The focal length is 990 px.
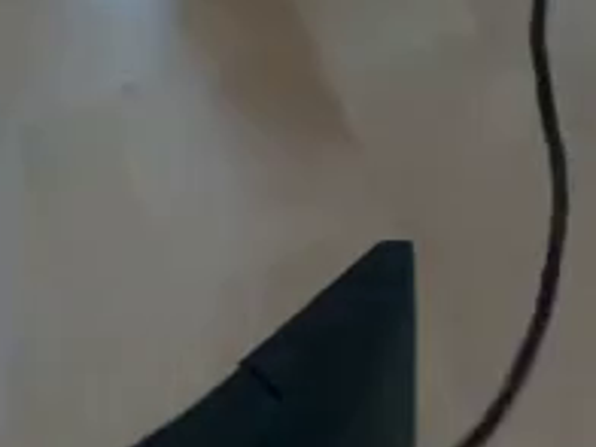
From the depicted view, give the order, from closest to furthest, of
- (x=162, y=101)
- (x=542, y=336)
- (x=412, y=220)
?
(x=542, y=336) → (x=412, y=220) → (x=162, y=101)

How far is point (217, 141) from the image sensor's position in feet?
0.84

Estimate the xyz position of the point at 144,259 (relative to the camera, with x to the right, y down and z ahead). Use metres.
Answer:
(-0.034, 0.008, 0.234)

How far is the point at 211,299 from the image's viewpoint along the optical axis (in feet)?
0.71

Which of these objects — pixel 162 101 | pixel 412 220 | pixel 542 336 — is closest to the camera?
pixel 542 336

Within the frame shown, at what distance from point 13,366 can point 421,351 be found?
0.09 meters

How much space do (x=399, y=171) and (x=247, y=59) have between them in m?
0.07

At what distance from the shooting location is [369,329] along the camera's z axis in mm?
82

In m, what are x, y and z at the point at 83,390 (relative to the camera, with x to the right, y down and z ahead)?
(-0.042, 0.033, 0.211)

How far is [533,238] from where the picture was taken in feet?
0.66

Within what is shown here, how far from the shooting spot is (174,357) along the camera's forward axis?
209 mm

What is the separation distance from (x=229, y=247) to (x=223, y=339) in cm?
2.6

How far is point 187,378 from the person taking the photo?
20.4cm

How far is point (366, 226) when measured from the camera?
0.714 ft

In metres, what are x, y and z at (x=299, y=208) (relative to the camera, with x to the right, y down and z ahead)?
(0.001, -0.004, 0.229)

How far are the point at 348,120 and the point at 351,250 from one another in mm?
45

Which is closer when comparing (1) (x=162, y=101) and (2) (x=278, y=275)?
(2) (x=278, y=275)

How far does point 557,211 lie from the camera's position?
20.1 cm

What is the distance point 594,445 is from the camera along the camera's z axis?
0.536 feet

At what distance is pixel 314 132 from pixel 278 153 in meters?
0.01

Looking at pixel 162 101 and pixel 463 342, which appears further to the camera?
pixel 162 101

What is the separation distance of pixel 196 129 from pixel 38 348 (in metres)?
0.07
